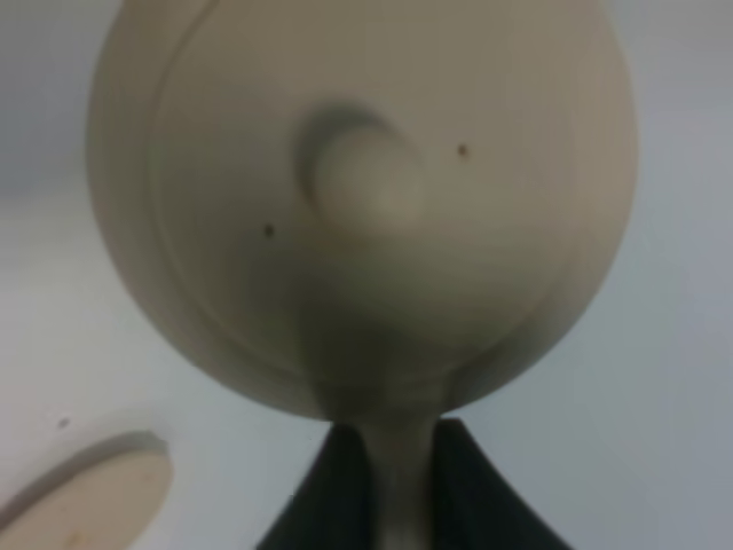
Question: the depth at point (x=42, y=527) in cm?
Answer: Roughly 28.3cm

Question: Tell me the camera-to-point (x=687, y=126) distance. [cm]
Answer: Roughly 35.5cm

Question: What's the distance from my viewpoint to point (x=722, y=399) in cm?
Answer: Roughly 44.3cm

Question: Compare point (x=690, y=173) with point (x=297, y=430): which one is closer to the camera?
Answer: Point (x=690, y=173)

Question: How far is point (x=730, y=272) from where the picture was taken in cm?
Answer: Roughly 40.1cm

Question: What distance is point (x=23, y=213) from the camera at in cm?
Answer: Roughly 19.1cm

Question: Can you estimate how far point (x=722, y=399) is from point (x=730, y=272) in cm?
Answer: Roughly 9.3cm

